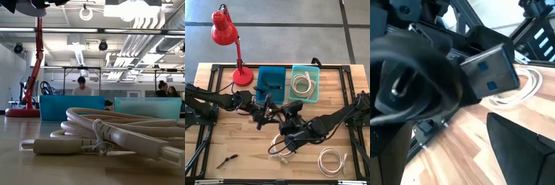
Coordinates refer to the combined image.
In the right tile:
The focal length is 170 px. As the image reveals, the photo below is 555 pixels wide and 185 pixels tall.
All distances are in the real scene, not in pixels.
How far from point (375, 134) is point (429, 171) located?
1.567ft

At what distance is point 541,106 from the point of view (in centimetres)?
42.4

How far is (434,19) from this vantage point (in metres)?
0.130

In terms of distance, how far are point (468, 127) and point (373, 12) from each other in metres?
0.468

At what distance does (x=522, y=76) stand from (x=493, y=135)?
48.0 cm

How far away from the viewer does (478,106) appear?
1.874 ft

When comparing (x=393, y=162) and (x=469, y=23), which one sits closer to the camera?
(x=393, y=162)

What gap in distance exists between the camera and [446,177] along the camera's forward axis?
1.433 ft

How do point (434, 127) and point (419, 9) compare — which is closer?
point (419, 9)

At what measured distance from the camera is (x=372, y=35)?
0.326ft

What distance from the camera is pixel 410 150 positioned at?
0.596 metres

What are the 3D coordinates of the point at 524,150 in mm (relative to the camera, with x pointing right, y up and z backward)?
(25, -24, -73)

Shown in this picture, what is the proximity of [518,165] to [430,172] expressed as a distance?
47.2 cm

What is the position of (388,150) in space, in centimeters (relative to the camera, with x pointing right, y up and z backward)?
(-3.0, -2.4, -6.4)

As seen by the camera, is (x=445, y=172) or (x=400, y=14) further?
(x=445, y=172)

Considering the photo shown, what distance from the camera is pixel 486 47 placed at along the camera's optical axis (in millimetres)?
134

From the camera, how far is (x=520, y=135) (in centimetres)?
7.9
